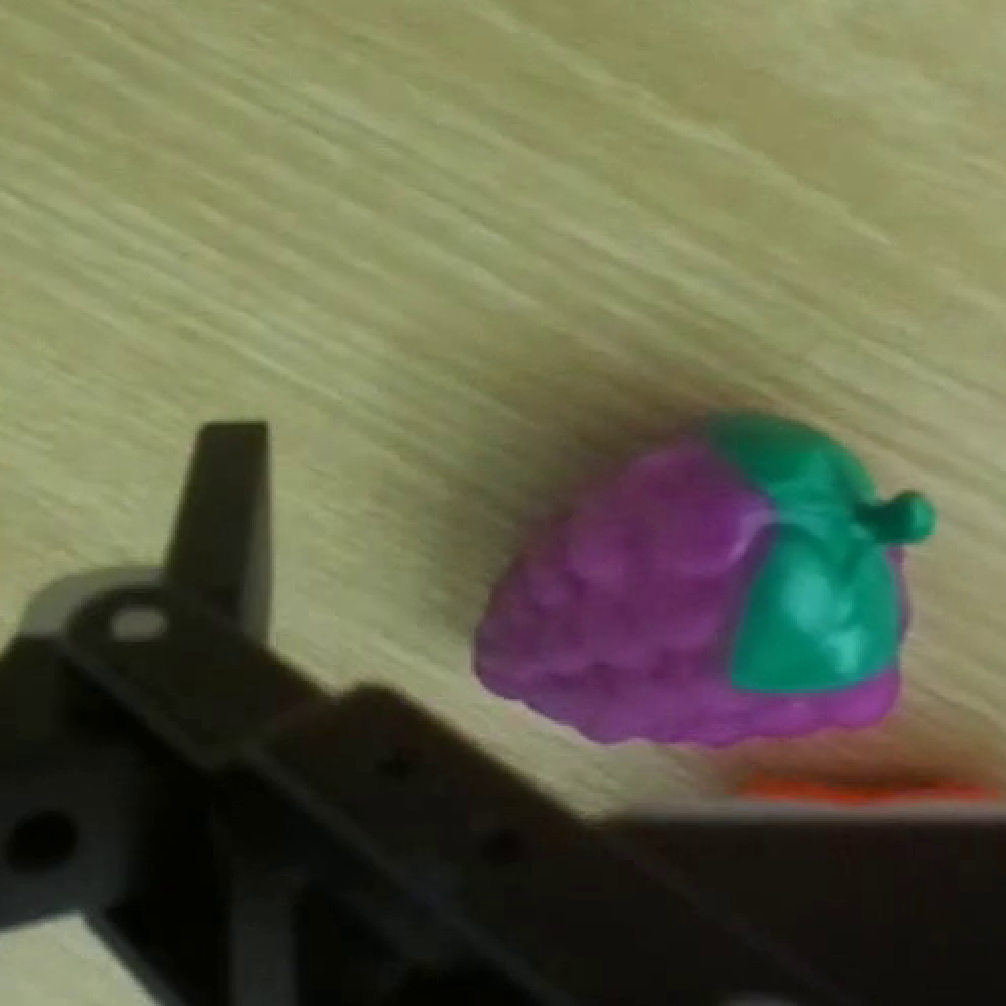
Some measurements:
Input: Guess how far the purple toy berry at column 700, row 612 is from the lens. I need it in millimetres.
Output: 204 millimetres
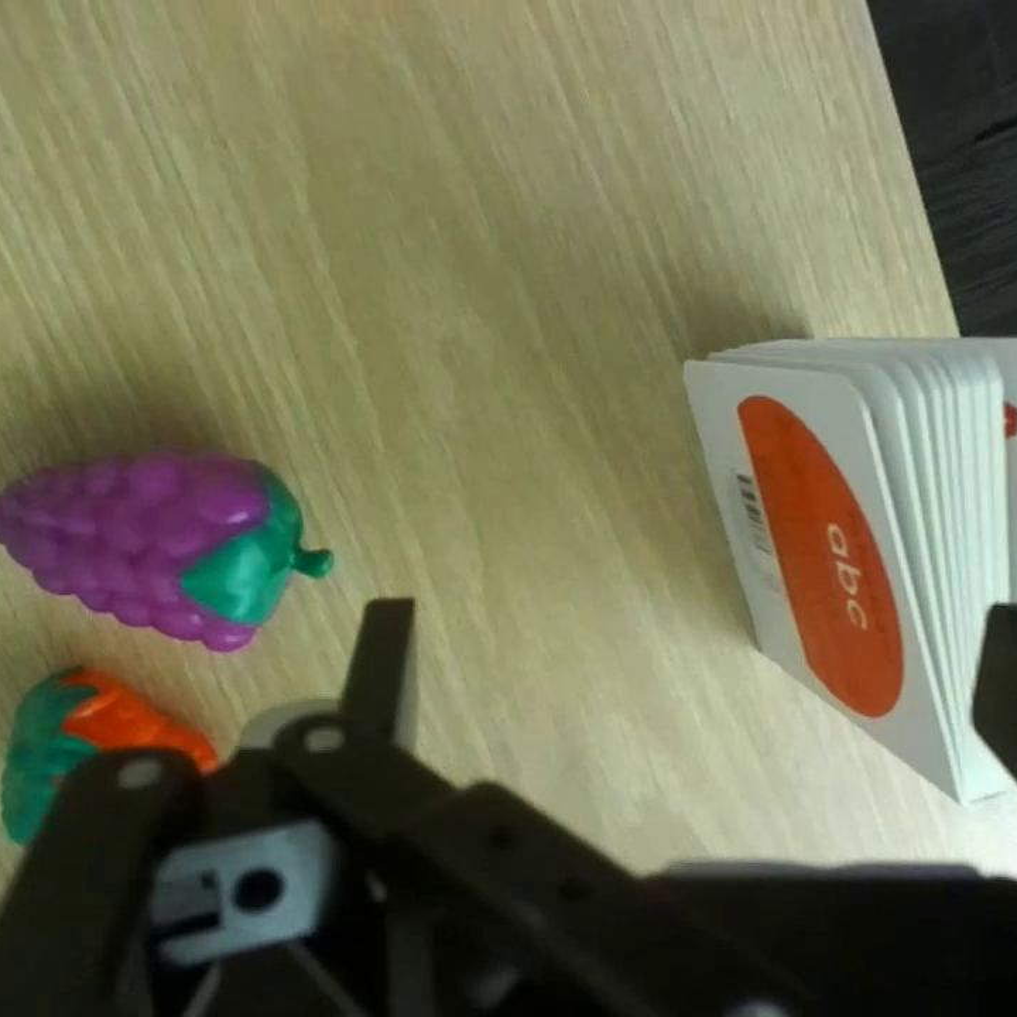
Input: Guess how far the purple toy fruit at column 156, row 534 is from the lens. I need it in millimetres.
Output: 230 millimetres
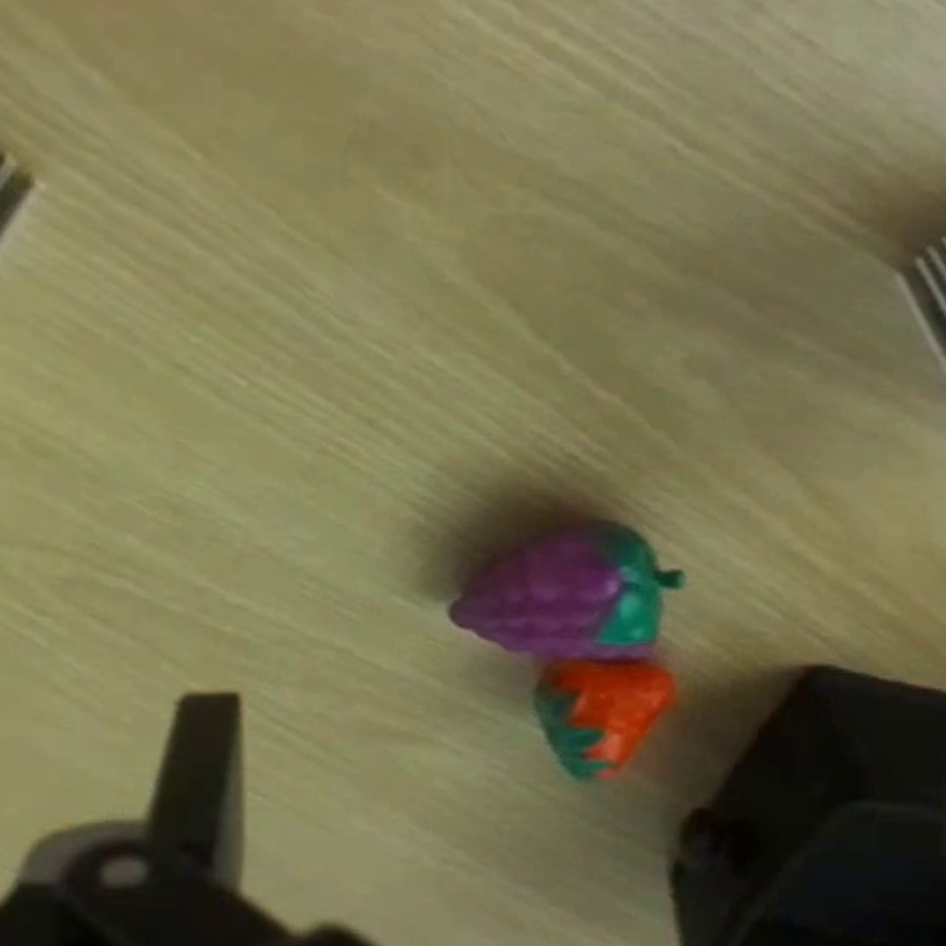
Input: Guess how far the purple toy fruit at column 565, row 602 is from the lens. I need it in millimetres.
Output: 437 millimetres
